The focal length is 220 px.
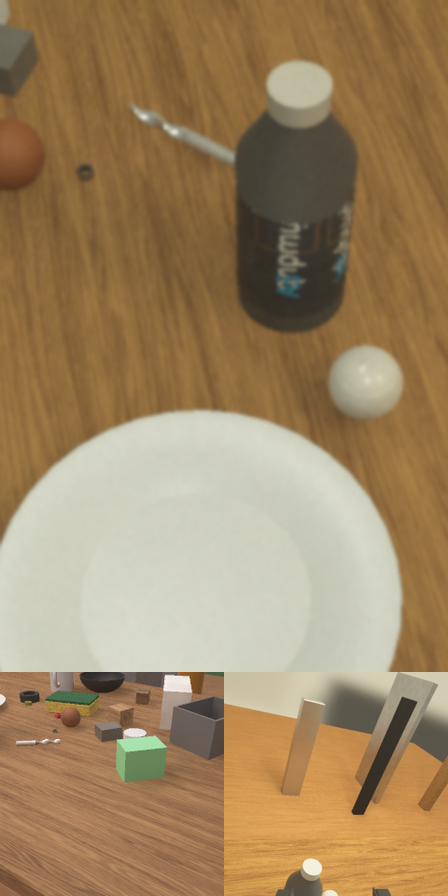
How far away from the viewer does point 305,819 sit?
1.985m

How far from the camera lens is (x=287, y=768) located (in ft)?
6.777

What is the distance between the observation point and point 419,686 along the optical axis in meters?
2.133

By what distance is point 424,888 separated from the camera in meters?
0.588

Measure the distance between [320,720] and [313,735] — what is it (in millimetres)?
138

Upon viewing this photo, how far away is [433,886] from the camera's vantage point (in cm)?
60.6

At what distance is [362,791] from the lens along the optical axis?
7.040ft

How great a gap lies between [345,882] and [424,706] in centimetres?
199.3

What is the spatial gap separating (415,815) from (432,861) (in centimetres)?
208.7

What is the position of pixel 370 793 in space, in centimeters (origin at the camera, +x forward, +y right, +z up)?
(218.3, 33.2, -8.8)

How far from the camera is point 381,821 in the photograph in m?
2.339

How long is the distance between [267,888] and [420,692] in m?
2.188

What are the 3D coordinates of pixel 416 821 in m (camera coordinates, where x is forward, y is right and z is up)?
(2.582, 0.927, -0.426)

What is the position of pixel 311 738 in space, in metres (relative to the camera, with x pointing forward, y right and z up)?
(1.953, -0.214, 0.404)

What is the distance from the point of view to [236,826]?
165.7cm

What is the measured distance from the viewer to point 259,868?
484 millimetres

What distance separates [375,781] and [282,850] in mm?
1672
